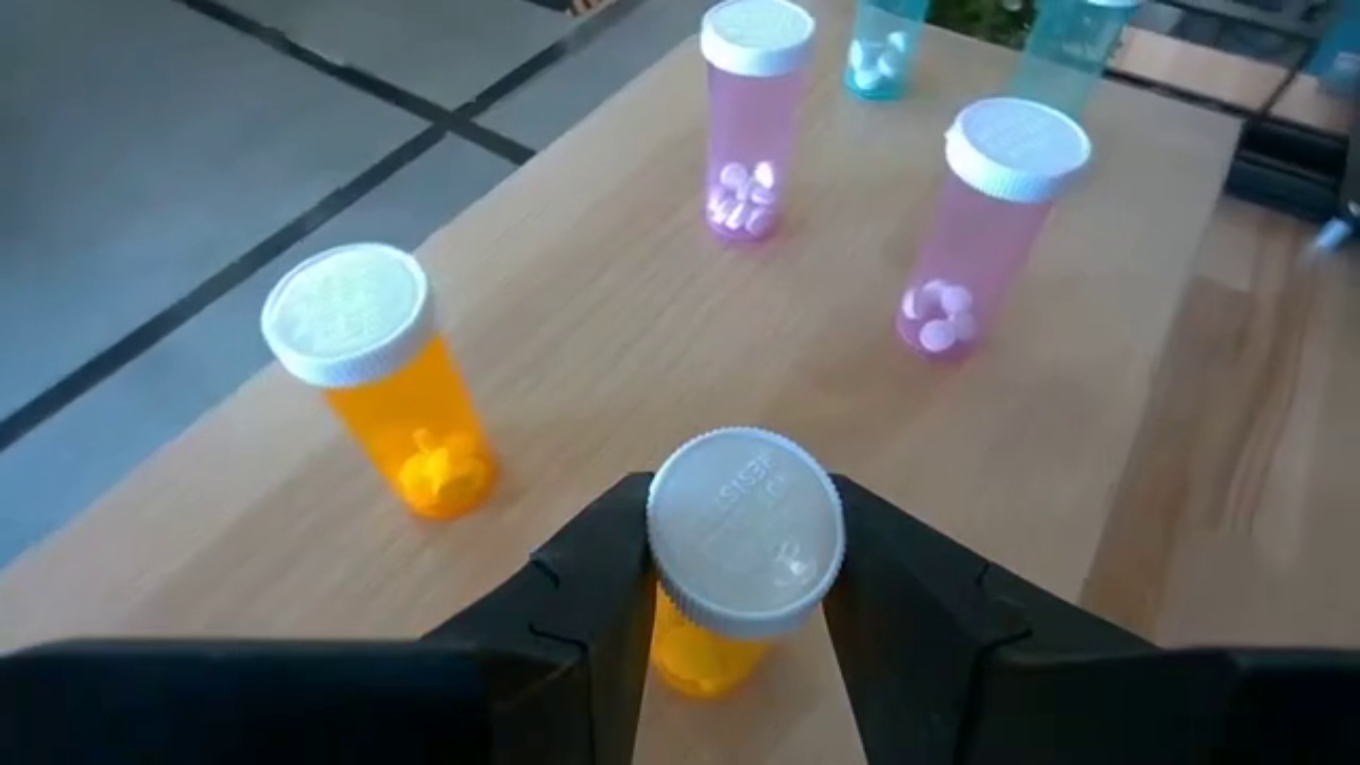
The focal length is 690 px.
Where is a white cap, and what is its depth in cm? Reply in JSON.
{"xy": [744, 500], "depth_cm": 9.1}
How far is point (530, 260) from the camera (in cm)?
20.2
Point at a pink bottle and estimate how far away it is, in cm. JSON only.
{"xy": [1016, 147], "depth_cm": 13.6}
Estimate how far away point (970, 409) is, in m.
0.172
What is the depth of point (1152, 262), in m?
0.200
